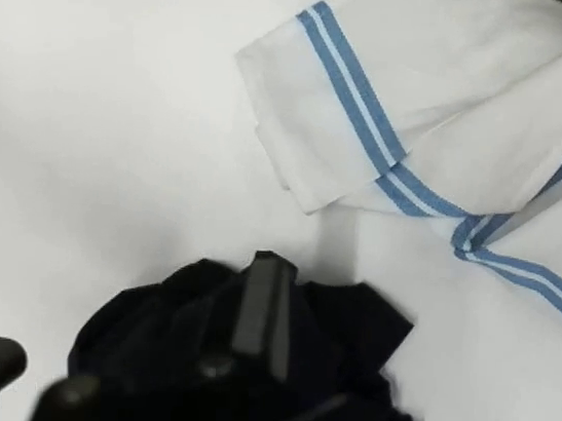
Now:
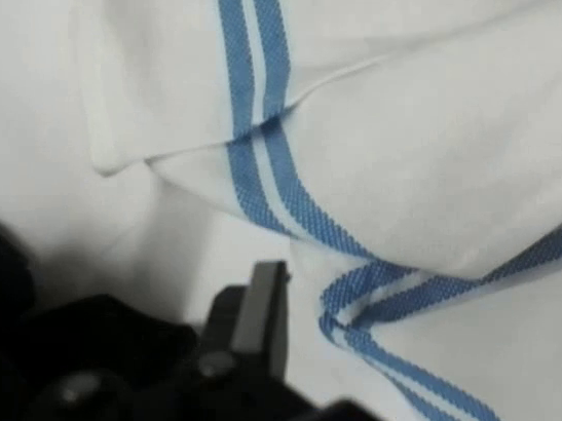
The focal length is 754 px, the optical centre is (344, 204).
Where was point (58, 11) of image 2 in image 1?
[226, 127]
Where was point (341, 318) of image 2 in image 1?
[465, 248]
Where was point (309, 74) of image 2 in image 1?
[410, 133]
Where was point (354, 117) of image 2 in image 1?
[448, 151]
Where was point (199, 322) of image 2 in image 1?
[360, 281]
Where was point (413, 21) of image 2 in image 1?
[452, 93]
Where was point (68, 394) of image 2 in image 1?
on the gripper
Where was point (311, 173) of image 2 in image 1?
[434, 182]
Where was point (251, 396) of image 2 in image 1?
on the gripper
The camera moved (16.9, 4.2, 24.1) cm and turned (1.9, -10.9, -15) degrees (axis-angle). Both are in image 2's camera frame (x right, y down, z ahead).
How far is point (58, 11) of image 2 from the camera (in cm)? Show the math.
Same point in image 1: (226, 127)
Lens distortion: small
Without the rotation = (226, 127) rotated by (-1.9, 10.9, 15) degrees = (389, 144)
Shift in x = 389 − 58 = 331 px
Pixels from centre = 389 − 344 = 45 px
Depth = (focal length × move right − pixels from centre × move ahead) ÷ shift = (754 × 16.9 − 45 × 24.1) ÷ 331 = (12742.6 − 1084.5) ÷ 331 = 11658.1 ÷ 331 = 35.2 cm
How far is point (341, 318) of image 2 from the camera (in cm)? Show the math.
Same point in image 1: (465, 248)
Lens distortion: small
Without the rotation = (465, 248) rotated by (-1.9, 10.9, 15) degrees = (598, 326)
Shift in x = 598 − 341 = 257 px
Pixels from centre = 598 − 344 = 254 px
Depth = (focal length × move right − pixels from centre × move ahead) ÷ shift = (754 × 16.9 − 254 × 24.1) ÷ 257 = (12742.6 − 6121.4) ÷ 257 = 6621.2 ÷ 257 = 25.8 cm
